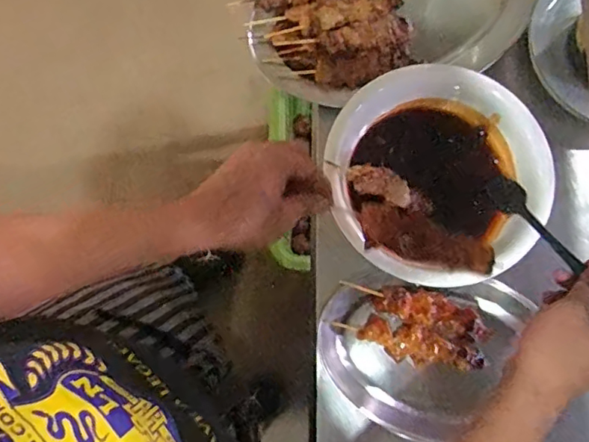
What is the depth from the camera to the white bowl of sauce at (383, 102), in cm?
62.3
